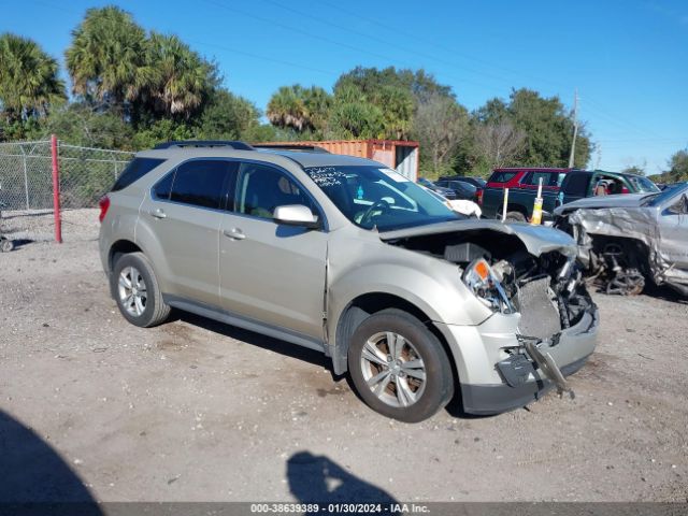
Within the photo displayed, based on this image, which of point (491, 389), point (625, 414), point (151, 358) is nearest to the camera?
point (491, 389)

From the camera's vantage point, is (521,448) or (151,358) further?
(151,358)

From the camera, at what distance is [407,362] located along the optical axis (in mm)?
3979

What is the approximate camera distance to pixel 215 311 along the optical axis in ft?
17.2

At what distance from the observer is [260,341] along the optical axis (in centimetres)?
579

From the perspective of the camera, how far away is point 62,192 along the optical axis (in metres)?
16.1

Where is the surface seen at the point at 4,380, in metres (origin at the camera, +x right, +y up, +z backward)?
(-2.68, -0.96, -4.63)

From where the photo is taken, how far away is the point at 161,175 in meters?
5.76

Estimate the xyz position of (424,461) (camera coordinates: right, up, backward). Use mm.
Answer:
(498, -1266, -3643)

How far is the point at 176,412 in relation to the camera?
165 inches

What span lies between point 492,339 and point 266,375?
2.05 meters

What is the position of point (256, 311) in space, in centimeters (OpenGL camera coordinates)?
(-73, -44, -486)

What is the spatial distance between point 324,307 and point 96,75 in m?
23.4

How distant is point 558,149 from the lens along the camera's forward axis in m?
51.9

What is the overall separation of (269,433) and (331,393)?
770 mm

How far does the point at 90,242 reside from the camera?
11.2 metres

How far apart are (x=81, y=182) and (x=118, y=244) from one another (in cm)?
1144

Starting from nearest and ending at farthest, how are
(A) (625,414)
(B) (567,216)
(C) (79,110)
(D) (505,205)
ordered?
1. (A) (625,414)
2. (B) (567,216)
3. (D) (505,205)
4. (C) (79,110)

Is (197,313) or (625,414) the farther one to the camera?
(197,313)

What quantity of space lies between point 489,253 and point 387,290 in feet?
2.67

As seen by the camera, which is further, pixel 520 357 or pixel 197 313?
pixel 197 313

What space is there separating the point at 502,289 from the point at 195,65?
83.3 ft

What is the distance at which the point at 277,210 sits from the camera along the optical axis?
4.28 metres
